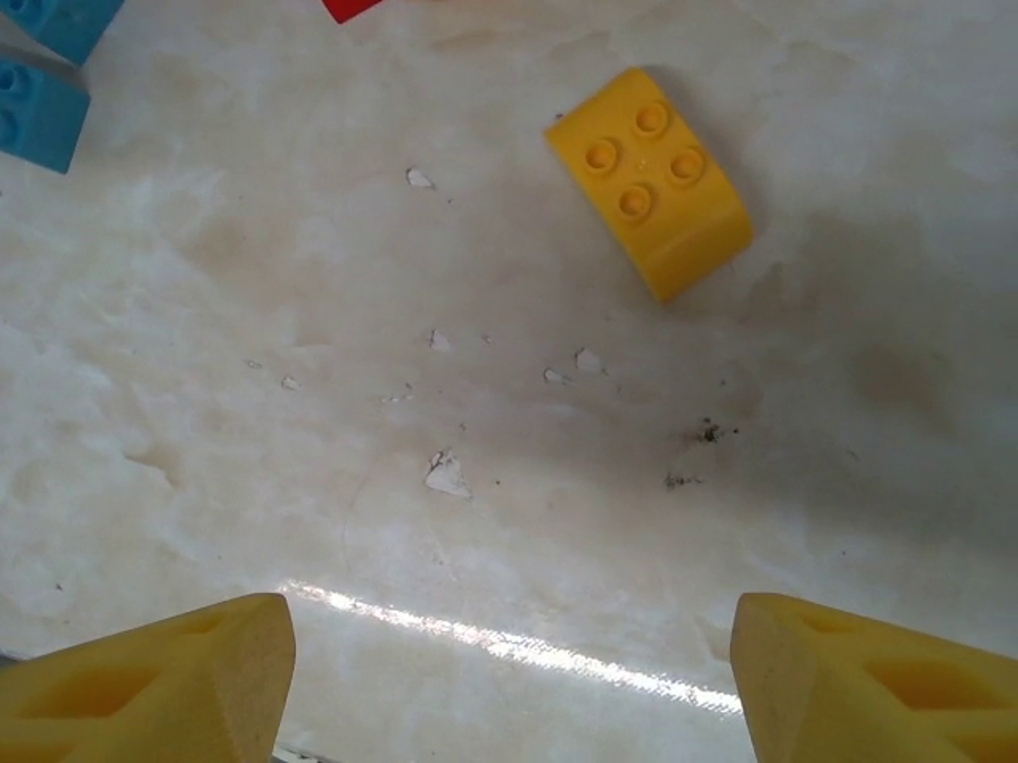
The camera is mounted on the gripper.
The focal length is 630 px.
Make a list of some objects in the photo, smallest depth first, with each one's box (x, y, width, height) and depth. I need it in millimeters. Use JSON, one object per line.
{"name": "yellow toy block", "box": [546, 68, 206, 234], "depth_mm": 166}
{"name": "blue toy block", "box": [0, 57, 91, 116], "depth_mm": 223}

